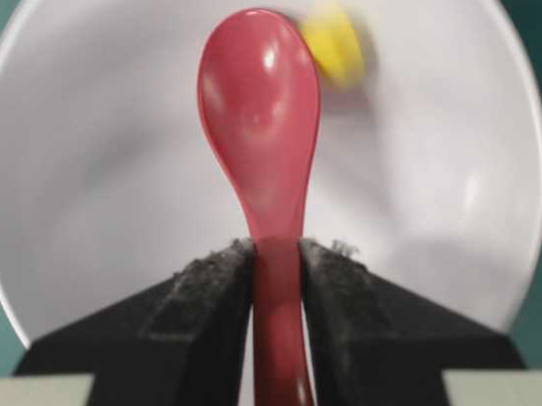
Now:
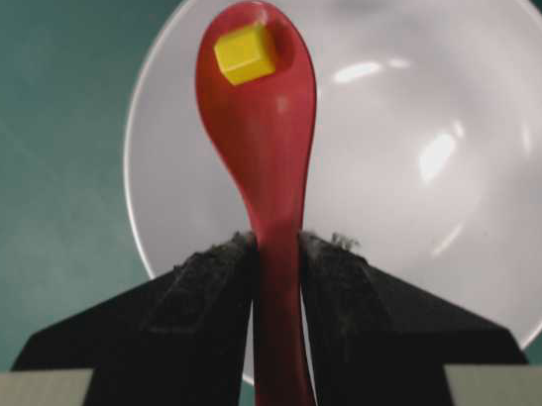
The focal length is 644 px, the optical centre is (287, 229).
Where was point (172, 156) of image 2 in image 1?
[51, 88]
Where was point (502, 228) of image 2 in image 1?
[413, 274]
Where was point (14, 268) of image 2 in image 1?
out of view
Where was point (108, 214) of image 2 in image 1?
out of view
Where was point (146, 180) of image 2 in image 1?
[8, 107]
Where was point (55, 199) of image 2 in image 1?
out of view
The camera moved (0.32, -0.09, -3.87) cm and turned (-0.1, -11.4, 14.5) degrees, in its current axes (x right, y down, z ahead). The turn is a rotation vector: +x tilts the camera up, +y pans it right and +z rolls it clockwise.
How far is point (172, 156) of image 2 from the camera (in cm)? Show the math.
Match in image 1: (51, 88)
Lens distortion: small
Without the rotation = (51, 88) rotated by (0.1, 11.4, -14.5) degrees = (161, 139)
Shift in y = 139 − 156 = -17 px
Pixels from centre = 139 − 229 = -90 px
Depth = (focal length × move down − pixels from centre × move ahead) / shift = (644 × (-0.09) − (-90) × (-3.87)) / (-17) = (-57.96 − 348.3) / (-17) = -406.26 / (-17) = 23.9 cm
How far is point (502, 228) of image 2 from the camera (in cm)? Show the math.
Match in image 1: (413, 274)
Lens distortion: small
Without the rotation = (413, 274) rotated by (0.1, 11.4, -14.5) degrees = (560, 224)
Shift in x = 560 − 502 = 58 px
Pixels from centre = 560 − 287 = 273 px
Depth = (focal length × move right − pixels from centre × move ahead) / shift = (644 × 0.32 − 273 × (-3.87)) / 58 = (206.08 − (-1056.51)) / 58 = 1262.59 / 58 = 21.8 cm
